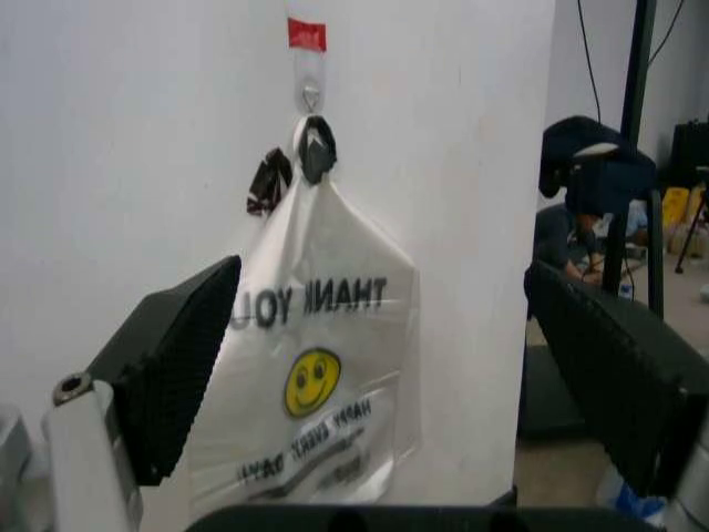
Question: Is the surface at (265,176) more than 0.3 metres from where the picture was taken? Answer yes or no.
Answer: Yes.

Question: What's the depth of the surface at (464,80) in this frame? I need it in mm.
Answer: 598 millimetres.

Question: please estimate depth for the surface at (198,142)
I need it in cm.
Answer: 39.9 centimetres.

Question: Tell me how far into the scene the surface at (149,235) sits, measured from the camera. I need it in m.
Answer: 0.383 metres.

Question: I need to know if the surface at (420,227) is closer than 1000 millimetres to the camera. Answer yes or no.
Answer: Yes.

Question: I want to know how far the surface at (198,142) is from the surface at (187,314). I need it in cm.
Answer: 35.3 centimetres.

